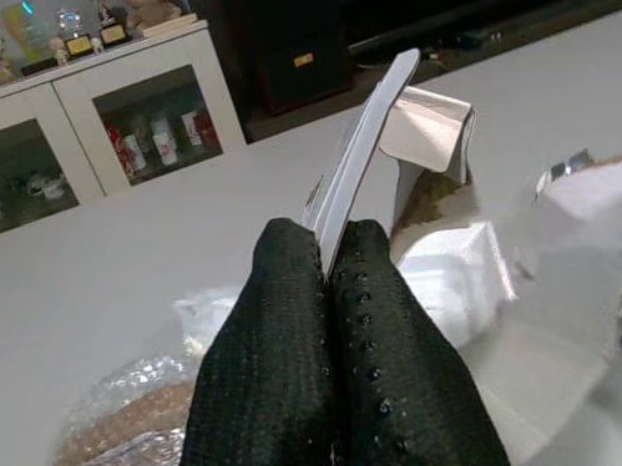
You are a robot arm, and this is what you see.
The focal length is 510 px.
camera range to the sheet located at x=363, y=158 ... 9.3 centimeters
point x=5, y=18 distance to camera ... 119.8 centimeters
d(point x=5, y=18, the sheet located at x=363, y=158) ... 145.1 centimeters
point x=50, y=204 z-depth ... 115.8 centimeters
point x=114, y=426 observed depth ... 26.3 centimeters
